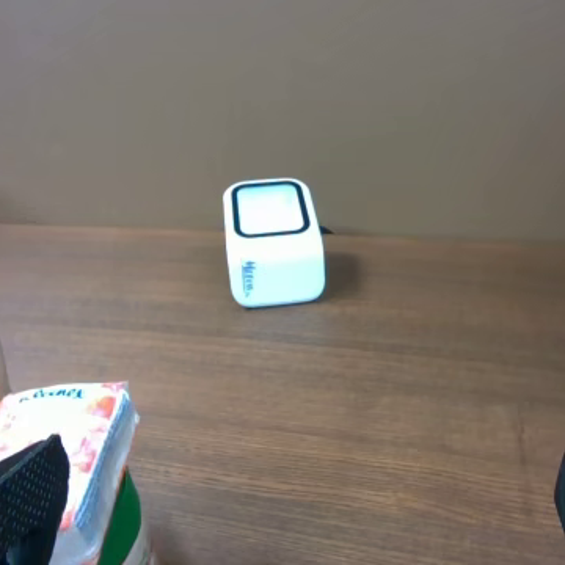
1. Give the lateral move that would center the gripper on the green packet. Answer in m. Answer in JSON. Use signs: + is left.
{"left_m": 0.074}
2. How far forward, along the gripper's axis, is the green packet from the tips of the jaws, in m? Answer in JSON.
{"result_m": 0.072}
